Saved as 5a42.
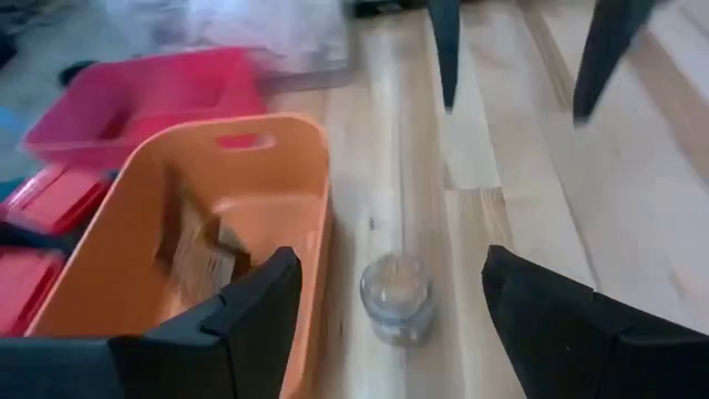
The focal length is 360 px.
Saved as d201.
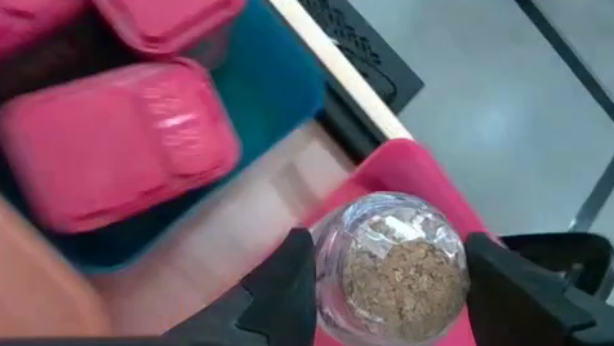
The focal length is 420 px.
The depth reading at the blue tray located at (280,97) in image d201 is 239 mm.
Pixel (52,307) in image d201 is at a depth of 124 mm.
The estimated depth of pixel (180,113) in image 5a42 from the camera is 399 mm.
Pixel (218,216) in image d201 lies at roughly 227 mm from the camera.
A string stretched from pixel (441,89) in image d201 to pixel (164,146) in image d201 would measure 1262 mm.
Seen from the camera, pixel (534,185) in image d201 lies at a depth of 1315 mm.
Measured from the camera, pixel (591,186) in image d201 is 1391 mm away.
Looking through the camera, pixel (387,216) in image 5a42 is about 298 mm away.
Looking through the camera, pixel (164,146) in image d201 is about 132 mm away.
